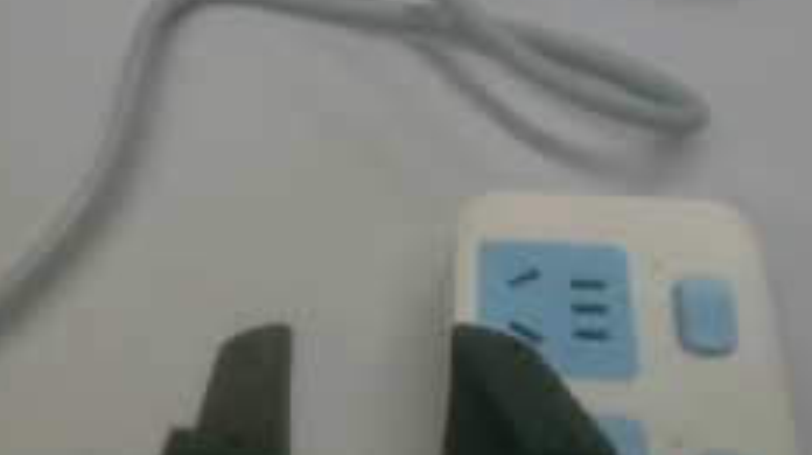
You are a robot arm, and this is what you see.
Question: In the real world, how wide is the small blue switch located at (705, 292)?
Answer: ~0.5 in

